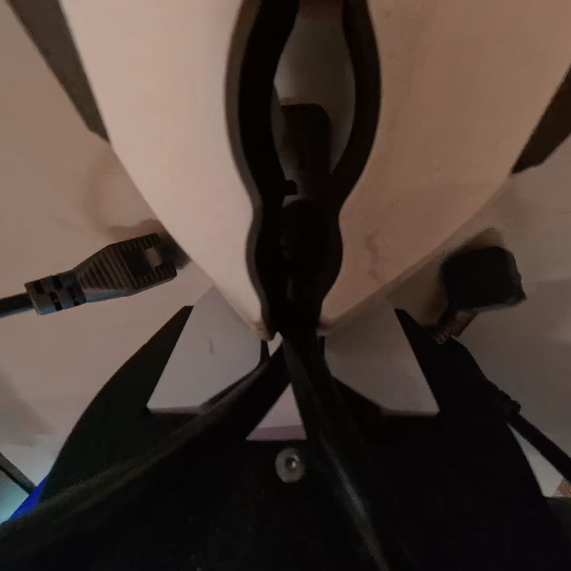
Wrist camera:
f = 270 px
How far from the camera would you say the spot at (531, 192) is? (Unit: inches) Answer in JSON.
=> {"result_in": 5.7}
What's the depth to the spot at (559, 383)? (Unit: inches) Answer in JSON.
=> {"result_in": 8.3}
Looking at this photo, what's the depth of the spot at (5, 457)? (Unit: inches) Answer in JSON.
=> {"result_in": 11.7}
